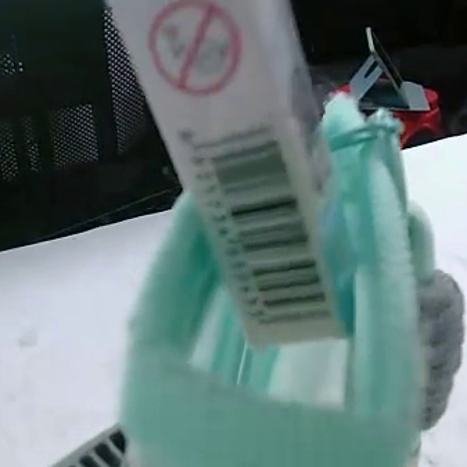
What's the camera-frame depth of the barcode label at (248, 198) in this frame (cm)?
~7.9 centimetres
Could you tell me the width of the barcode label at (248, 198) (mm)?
~12 millimetres
